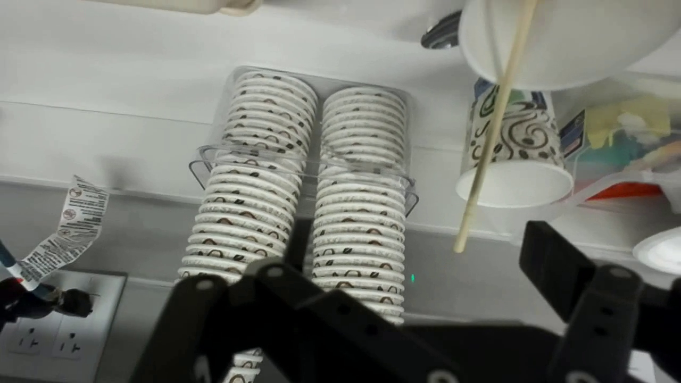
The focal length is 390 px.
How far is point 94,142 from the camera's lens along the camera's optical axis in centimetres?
50.3

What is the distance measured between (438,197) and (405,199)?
0.126 m

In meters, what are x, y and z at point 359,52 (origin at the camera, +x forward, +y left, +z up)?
(0.355, -0.015, 0.128)

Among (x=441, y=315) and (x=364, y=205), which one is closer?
(x=364, y=205)

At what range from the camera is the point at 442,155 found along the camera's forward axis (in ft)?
1.645

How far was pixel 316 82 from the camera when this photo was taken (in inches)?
15.66

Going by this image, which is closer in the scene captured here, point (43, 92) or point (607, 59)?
point (607, 59)

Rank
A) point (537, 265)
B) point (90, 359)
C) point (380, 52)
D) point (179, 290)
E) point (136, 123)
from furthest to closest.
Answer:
1. point (136, 123)
2. point (90, 359)
3. point (380, 52)
4. point (537, 265)
5. point (179, 290)

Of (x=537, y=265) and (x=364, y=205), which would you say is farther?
(x=364, y=205)

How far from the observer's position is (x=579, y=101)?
37.1 centimetres

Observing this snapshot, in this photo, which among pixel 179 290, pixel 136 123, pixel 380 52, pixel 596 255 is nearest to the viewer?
pixel 179 290

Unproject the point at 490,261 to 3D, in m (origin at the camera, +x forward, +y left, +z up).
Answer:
(0.464, -0.175, -0.081)

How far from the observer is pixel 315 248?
0.352m

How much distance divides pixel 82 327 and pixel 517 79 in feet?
1.578

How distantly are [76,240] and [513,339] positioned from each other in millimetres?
437

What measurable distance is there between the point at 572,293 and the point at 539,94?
229mm

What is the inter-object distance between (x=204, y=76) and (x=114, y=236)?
0.739ft

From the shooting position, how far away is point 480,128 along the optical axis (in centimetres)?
31.0

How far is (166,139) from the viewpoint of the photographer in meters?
0.503

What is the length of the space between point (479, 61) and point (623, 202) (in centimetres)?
39.3

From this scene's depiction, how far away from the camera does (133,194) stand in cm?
48.7

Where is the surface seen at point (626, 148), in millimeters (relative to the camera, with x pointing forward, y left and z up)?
(384, -279, 44)

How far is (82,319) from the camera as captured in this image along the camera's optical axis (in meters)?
0.428
